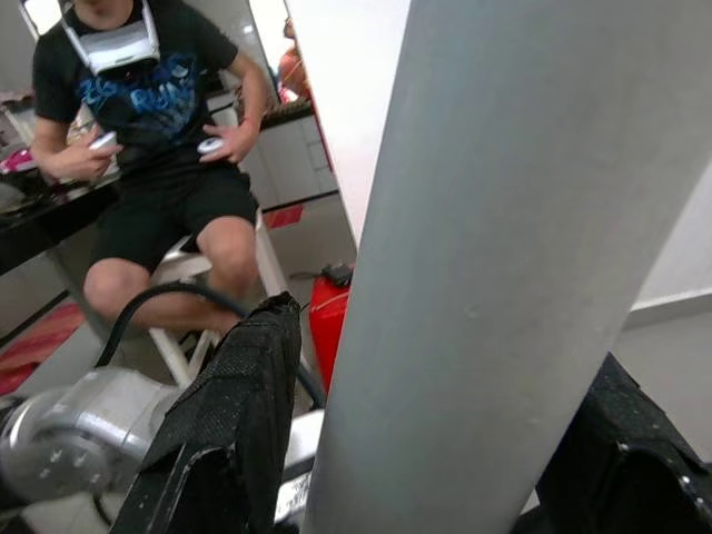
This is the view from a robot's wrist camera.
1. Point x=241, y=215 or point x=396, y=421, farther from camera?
Point x=241, y=215
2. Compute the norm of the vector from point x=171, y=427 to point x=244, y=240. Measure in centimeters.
110.0 cm
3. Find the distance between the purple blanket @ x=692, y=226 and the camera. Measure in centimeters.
I can't find the purple blanket in this picture.
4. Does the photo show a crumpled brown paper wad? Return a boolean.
False
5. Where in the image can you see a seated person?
x=157, y=146
